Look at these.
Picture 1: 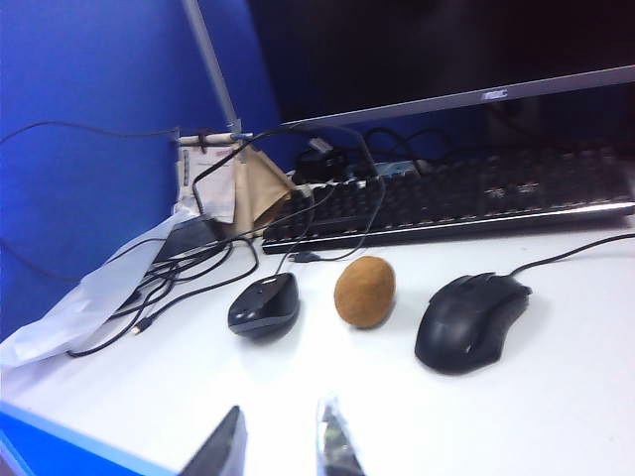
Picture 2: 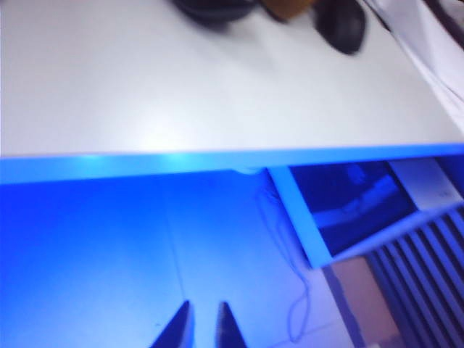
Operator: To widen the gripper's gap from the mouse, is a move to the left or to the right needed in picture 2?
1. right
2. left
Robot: 2. left
